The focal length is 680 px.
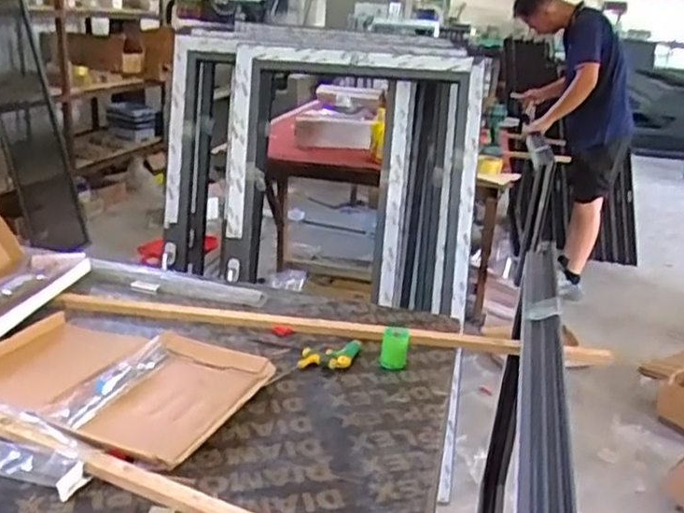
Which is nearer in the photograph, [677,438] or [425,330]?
[425,330]

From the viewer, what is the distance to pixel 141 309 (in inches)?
52.40

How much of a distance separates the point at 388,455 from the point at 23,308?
72.3 centimetres

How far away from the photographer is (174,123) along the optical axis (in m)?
2.089

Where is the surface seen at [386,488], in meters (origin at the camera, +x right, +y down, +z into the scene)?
(0.058, 0.300, 0.883)

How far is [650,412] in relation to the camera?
2633 millimetres

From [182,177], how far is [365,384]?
1.287 m

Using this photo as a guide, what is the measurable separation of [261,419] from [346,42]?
4.626 feet

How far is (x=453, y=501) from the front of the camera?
2.182 m

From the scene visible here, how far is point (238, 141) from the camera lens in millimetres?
2125

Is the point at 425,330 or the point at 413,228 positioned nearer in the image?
the point at 425,330

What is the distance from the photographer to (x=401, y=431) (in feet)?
3.321

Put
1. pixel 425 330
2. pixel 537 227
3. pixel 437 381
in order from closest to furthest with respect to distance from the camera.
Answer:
pixel 437 381
pixel 425 330
pixel 537 227

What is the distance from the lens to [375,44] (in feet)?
7.022

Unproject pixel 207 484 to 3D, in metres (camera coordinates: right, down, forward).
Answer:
(-0.171, 0.290, 0.869)

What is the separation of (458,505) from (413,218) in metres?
0.930

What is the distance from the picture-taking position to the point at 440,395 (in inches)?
43.69

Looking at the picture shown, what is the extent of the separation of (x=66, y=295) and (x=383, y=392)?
0.669m

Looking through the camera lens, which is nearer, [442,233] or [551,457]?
[551,457]

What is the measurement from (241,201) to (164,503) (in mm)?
1400

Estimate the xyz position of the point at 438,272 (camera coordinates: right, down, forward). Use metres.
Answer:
(0.325, 0.055, 2.314)

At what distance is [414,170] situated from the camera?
218.7cm

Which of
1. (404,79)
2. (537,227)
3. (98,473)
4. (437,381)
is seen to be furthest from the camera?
(537,227)
